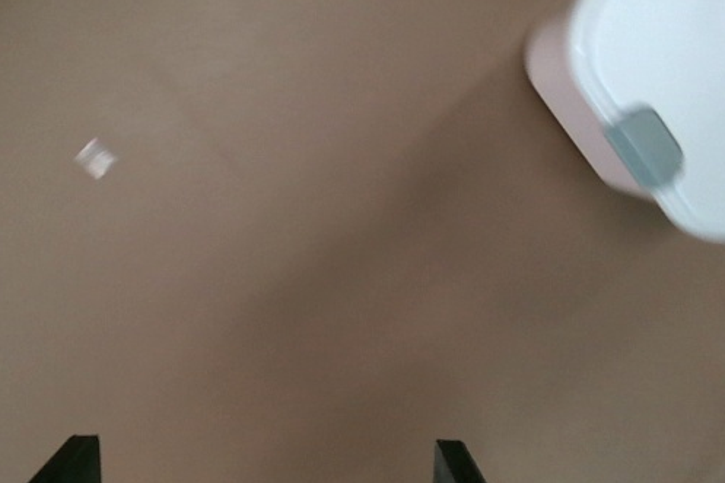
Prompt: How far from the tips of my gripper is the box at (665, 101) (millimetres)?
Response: 392

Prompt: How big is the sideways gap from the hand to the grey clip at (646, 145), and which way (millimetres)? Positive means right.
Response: +261

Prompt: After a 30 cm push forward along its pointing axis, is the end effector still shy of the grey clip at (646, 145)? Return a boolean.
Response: false

